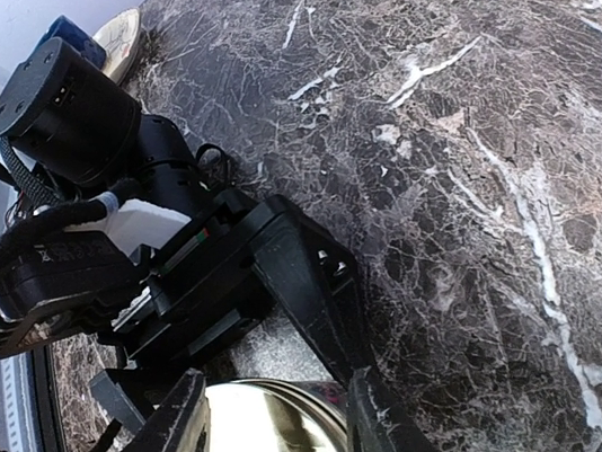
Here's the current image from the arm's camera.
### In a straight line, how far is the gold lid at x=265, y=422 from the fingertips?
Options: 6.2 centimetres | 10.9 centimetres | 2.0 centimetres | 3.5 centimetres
3.5 centimetres

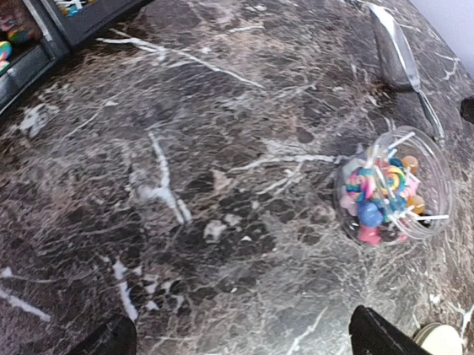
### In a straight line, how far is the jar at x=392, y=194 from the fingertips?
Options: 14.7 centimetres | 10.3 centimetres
14.7 centimetres

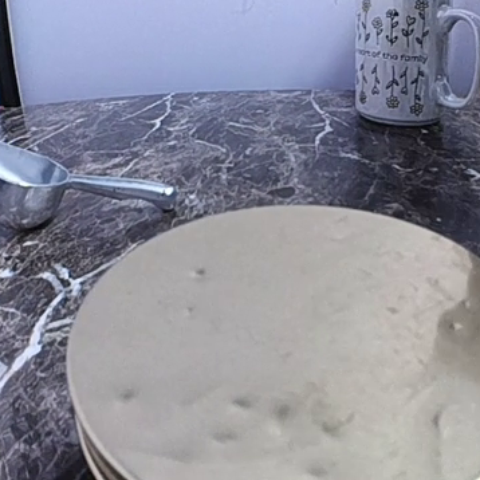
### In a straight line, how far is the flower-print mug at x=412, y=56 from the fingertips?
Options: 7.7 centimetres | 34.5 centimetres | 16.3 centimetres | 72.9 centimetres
34.5 centimetres

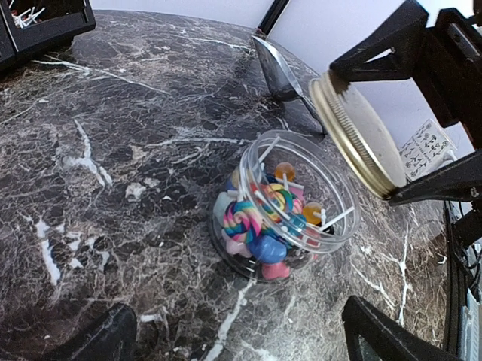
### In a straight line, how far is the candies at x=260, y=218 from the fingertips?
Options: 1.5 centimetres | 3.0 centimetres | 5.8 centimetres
5.8 centimetres

